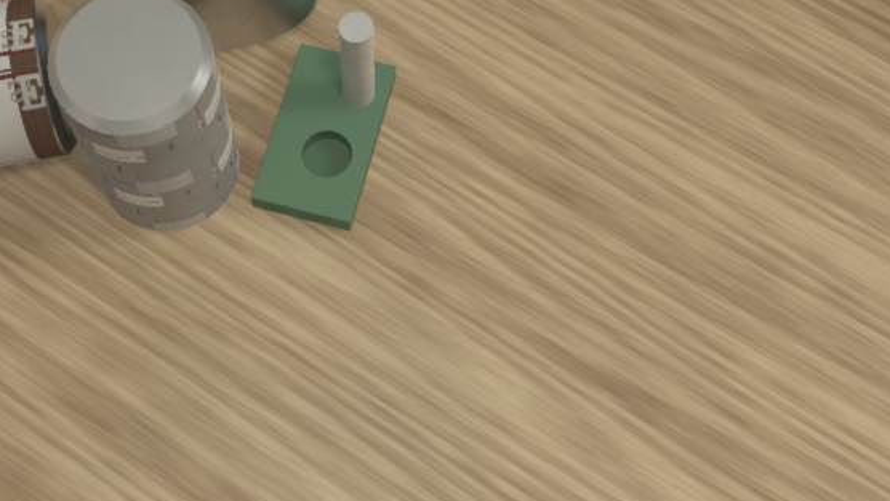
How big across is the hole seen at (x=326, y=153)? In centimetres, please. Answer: 2.4
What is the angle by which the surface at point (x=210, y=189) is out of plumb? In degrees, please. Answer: 0
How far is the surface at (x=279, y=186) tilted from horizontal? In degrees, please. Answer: 0
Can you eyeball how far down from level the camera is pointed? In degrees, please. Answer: 71
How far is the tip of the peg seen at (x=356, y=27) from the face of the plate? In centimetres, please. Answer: 6.8
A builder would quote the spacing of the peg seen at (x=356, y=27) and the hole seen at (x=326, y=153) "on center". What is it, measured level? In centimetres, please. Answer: 3.4
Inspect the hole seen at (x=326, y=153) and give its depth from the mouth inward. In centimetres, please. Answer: 1.0
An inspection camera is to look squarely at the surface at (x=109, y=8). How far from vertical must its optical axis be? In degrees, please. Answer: 0
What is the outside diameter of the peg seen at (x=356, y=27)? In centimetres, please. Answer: 1.5
